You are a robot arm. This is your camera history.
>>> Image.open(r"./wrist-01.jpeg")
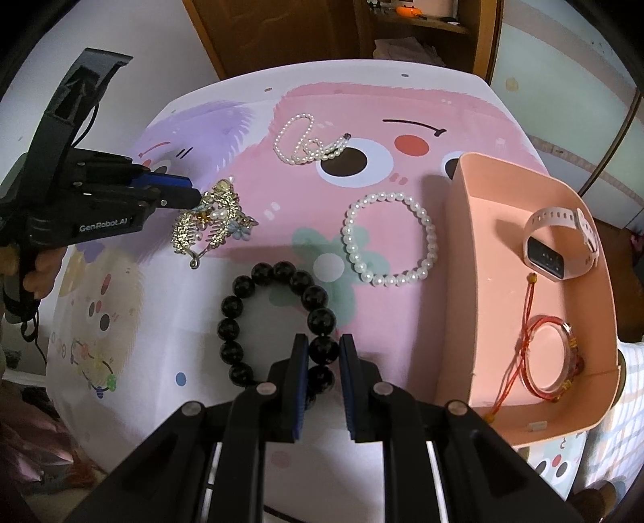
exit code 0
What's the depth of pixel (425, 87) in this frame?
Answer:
That's 0.25 m.
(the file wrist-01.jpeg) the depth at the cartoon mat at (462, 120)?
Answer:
Close to 0.21 m.
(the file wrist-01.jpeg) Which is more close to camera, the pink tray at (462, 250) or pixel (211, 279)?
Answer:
That would be the pink tray at (462, 250).
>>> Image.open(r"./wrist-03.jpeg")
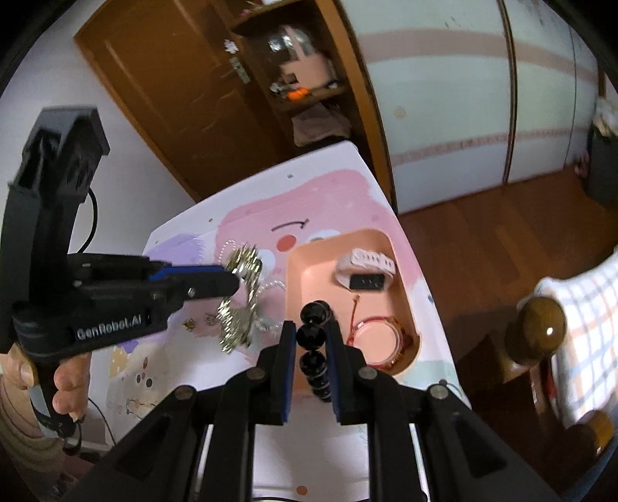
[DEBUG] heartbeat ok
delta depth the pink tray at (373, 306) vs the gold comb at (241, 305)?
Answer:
I'd say 0.11 m.
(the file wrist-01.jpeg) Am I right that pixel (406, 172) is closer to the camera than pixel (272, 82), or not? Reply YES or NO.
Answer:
YES
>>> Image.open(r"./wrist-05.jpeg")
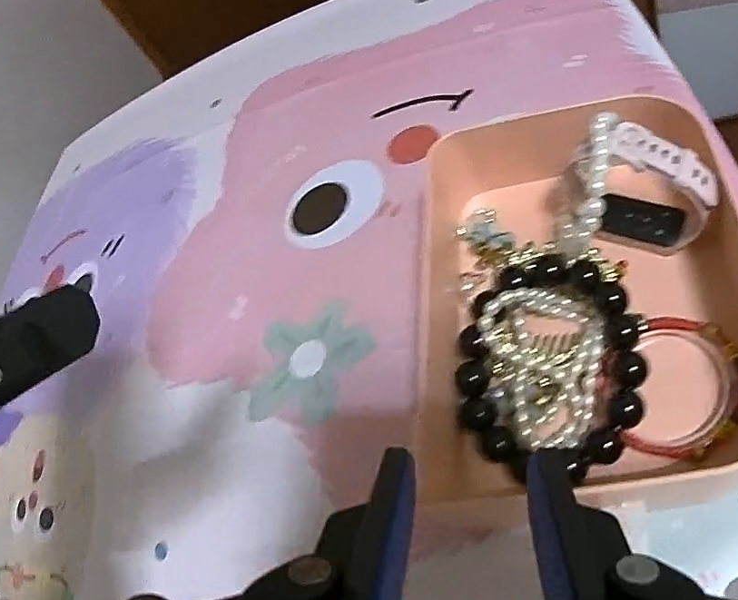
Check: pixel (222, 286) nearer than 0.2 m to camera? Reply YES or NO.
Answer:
NO
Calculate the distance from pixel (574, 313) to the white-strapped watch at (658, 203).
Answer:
I'd say 0.07 m.
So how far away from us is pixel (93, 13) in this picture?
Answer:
The camera is 1.31 m from pixel (93, 13).
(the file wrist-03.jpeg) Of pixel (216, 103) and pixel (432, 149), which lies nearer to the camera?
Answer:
Pixel (432, 149), by the look of it.
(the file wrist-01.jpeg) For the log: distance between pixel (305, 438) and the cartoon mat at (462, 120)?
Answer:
Best guess: 0.34 m.
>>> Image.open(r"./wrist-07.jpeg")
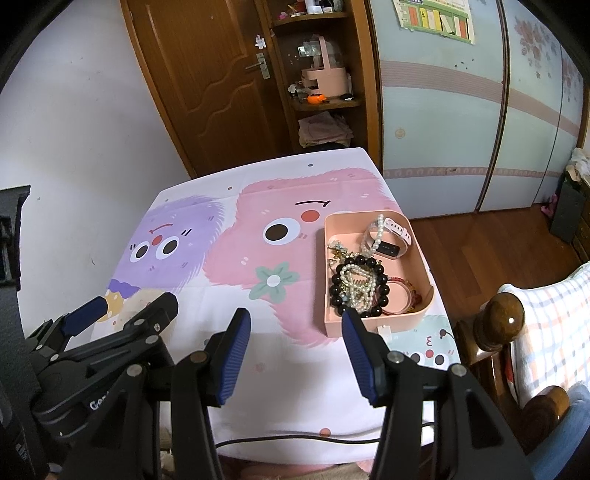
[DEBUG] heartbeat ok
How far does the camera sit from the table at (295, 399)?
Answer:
0.22 m from the camera.
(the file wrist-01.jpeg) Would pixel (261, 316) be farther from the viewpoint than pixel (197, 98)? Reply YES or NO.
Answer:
NO
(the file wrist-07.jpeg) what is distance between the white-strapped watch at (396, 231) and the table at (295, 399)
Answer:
About 0.25 m, straight-line.
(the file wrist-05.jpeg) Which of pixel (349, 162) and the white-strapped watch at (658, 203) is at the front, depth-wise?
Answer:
That's the white-strapped watch at (658, 203).
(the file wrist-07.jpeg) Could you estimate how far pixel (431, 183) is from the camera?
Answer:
Around 1.02 m.
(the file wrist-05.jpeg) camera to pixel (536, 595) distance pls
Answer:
About 0.18 m.
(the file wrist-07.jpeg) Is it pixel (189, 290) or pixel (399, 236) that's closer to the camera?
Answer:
Pixel (399, 236), I think.
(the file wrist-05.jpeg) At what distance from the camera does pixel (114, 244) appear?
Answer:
It's about 0.44 m away.
